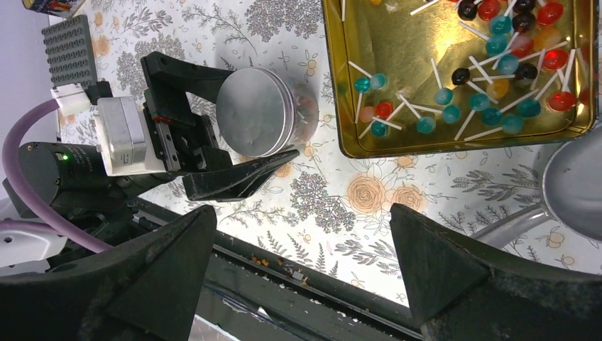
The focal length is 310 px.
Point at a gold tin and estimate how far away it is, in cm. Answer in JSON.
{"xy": [390, 40], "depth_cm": 27.5}
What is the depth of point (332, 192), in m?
0.336
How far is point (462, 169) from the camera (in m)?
0.271
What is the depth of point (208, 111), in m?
0.401
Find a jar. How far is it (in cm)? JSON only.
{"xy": [266, 104], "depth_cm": 27.6}
